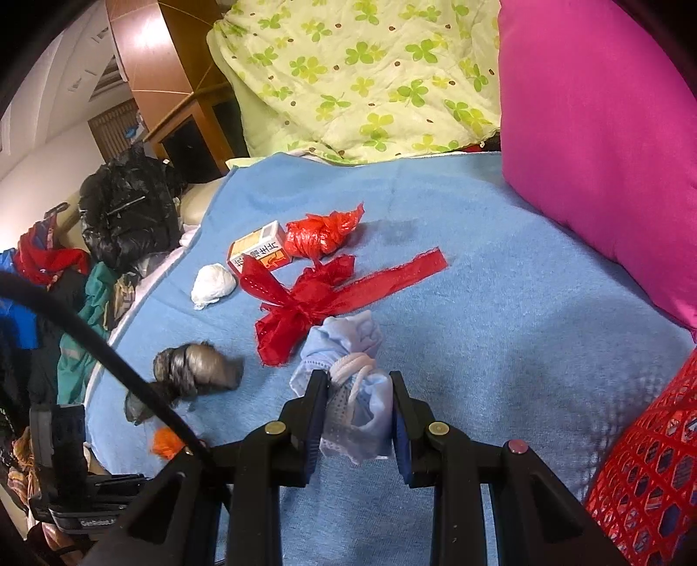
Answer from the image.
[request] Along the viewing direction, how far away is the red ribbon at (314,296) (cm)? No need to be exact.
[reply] 24cm
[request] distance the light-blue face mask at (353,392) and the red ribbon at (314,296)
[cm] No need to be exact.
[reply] 14cm
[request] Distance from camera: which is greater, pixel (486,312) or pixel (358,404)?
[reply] pixel (486,312)
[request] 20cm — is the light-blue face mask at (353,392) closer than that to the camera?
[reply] yes
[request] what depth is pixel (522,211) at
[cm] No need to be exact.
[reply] 28cm
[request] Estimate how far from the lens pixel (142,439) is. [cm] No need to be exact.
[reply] 22cm
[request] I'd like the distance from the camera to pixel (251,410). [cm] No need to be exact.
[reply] 21cm
